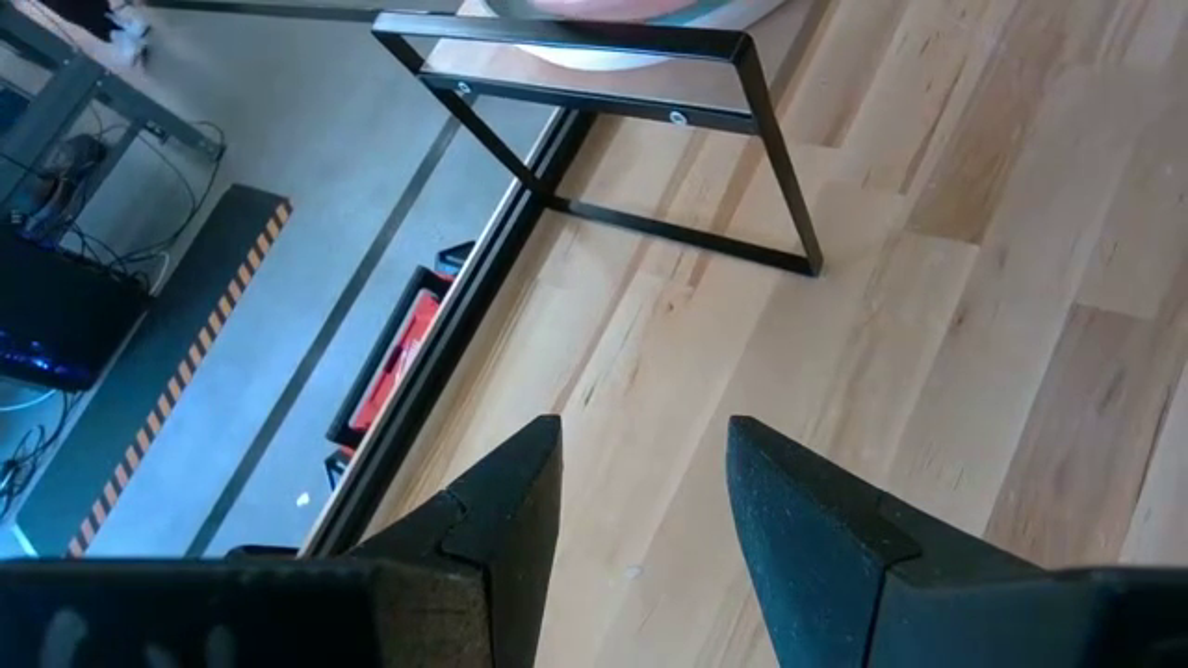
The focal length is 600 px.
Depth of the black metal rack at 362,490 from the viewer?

40.4 centimeters

